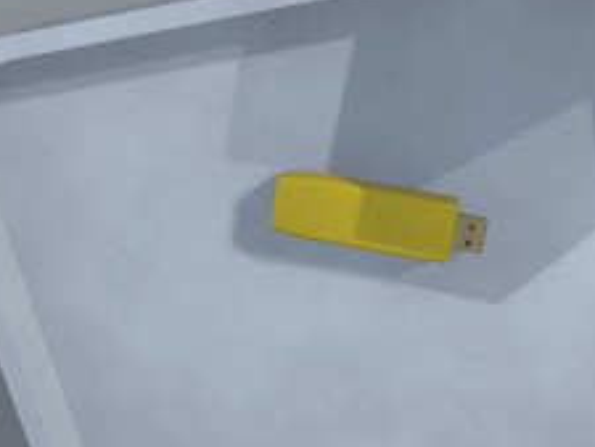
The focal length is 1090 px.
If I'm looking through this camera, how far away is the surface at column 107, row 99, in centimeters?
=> 24.1 centimeters
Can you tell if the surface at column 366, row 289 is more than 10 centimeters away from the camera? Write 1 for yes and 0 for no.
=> 1
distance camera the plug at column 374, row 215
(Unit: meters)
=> 0.234 meters
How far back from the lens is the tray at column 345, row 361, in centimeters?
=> 25.4 centimeters
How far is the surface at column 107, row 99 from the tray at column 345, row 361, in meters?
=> 0.079 meters
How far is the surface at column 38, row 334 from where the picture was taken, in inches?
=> 10.2 inches
